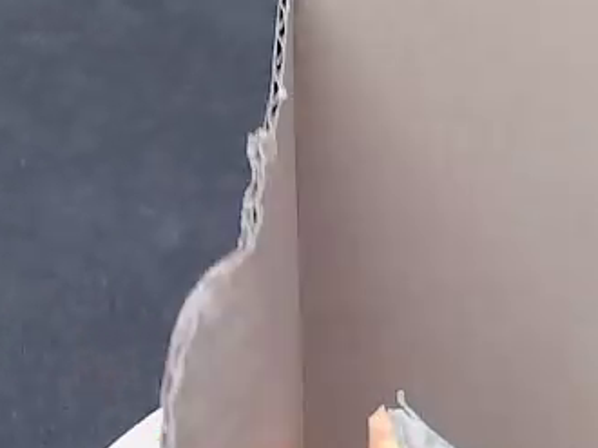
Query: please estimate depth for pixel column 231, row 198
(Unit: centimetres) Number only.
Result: 36.3
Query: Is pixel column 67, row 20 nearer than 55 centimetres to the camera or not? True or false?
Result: True.
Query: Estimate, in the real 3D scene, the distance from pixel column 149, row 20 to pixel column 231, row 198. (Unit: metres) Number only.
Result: 0.101
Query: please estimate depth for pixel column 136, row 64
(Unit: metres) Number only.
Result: 0.395
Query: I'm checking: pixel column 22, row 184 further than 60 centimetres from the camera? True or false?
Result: False.
